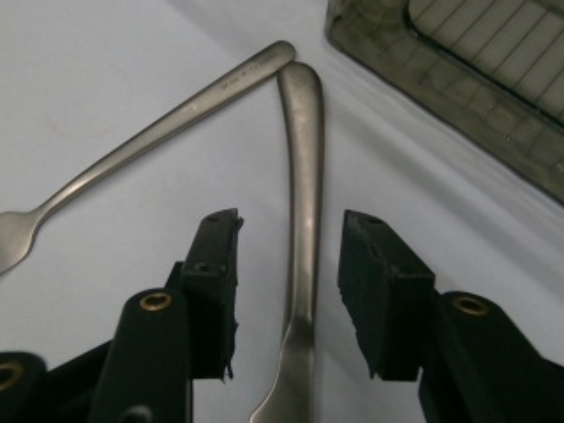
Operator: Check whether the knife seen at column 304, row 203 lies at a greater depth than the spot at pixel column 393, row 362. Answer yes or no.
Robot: yes
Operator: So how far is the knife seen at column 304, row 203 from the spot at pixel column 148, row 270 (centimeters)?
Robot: 6.4 cm
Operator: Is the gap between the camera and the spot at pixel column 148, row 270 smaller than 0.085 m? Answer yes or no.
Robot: no
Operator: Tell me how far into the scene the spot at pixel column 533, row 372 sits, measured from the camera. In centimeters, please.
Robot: 5.6 cm
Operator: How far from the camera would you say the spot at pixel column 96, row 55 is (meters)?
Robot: 0.168 m
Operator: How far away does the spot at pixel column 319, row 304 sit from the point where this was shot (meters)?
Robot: 0.138 m
